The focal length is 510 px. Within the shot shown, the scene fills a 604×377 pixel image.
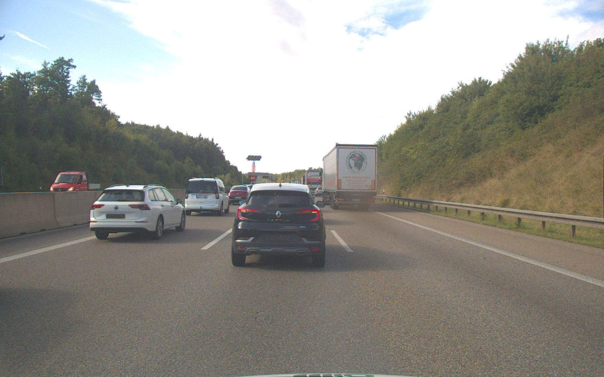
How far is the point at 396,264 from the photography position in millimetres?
10184

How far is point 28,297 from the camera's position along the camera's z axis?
269 inches

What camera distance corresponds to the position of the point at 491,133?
50108 millimetres

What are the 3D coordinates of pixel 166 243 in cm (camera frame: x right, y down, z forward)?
(-362, 144, 1311)

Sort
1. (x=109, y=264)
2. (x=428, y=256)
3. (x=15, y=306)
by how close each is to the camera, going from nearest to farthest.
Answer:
(x=15, y=306), (x=109, y=264), (x=428, y=256)

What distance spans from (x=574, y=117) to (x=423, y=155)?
2460cm

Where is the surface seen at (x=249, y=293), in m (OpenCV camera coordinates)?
(-0.82, 1.47, 7.21)

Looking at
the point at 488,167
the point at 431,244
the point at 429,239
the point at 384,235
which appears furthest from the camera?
the point at 488,167

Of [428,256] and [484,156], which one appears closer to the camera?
[428,256]

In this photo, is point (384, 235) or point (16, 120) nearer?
point (384, 235)

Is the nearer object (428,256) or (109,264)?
(109,264)

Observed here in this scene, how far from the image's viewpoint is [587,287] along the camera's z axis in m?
7.99

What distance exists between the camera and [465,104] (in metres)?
68.3

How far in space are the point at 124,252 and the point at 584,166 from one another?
24.4 m

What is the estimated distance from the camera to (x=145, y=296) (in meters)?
7.00

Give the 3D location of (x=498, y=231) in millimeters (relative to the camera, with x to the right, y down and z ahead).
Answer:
(6790, 1553, 17968)

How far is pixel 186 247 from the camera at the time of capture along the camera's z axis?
12.4m

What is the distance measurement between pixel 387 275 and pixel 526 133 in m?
36.2

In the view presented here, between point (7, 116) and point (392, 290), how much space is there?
7306 centimetres

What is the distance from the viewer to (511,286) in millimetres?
7966

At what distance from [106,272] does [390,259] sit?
567cm

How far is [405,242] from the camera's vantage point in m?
14.1

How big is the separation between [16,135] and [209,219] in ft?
176
